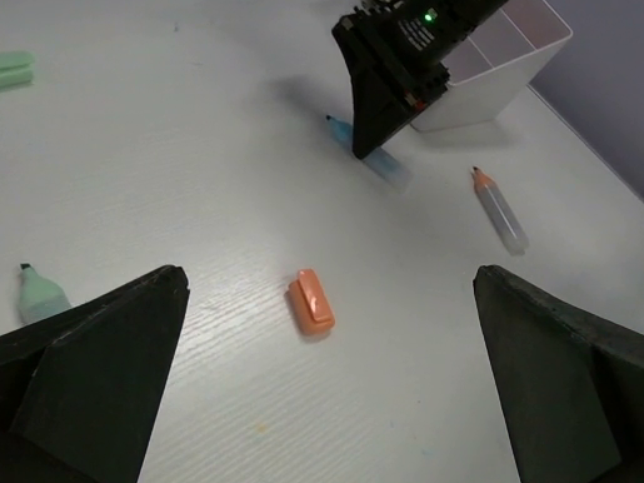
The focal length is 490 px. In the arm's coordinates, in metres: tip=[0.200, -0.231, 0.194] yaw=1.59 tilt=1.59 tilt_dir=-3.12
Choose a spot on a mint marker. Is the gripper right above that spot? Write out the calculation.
Mint marker: pixel (43, 300)
Spot straight below the gripper: (219, 442)
Error right in the picture ≈ -0.113 m
Error up in the picture ≈ 0.061 m
Picture right, in the arm's axes = (cos(yaw), sin(yaw)) = (cos(1.59), sin(1.59)) = (-0.019, 1.000)
Picture up, in the arm's axes = (-sin(yaw), cos(yaw)) = (-1.000, -0.019)
Move = error right * picture right + error up * picture up = -0.113 * (-0.019, 1.000) + 0.061 * (-1.000, -0.019) = (-0.059, -0.114) m
Target = tip + move = (0.200, -0.231) + (-0.059, -0.114) = (0.141, -0.345) m
Distance to move = sqrt((-0.059)^2 + (-0.114)^2) = 0.128 m
Lined up (within 0.02 m)? 0.128 >= 0.02, so no
